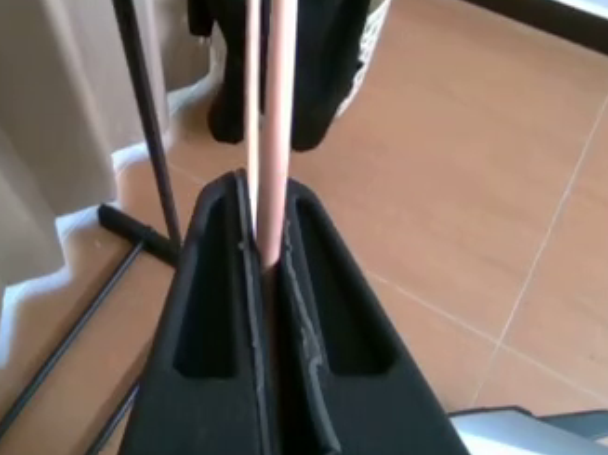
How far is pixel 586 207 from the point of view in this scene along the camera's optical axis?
1.317 m

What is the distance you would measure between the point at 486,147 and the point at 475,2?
0.455m

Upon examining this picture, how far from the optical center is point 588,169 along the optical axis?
4.470 ft

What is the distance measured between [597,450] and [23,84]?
0.947 meters

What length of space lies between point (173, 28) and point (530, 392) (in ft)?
3.128

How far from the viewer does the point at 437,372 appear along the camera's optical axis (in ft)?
3.690

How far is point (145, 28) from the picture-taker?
40.53 inches

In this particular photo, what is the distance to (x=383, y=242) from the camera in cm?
124.7

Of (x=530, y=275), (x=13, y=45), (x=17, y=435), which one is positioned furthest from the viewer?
(x=530, y=275)

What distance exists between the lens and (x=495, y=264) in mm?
1239

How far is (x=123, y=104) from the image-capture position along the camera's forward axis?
1.169 metres

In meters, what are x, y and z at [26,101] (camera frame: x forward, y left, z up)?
(0.887, 0.432, 0.198)

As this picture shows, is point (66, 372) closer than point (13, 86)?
No

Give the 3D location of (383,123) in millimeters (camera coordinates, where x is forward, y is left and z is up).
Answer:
(1401, -172, 235)

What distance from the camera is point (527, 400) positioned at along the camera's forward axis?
43.80 inches

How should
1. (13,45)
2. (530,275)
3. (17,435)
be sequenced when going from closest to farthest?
1. (13,45)
2. (17,435)
3. (530,275)

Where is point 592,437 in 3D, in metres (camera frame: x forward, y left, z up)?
(0.868, -0.377, -0.280)

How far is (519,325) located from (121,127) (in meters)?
0.863

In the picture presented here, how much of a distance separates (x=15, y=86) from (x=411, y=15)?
1.065m

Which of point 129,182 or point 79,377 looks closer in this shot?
point 79,377

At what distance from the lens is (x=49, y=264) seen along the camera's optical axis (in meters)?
1.114

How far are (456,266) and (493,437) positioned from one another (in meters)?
0.443
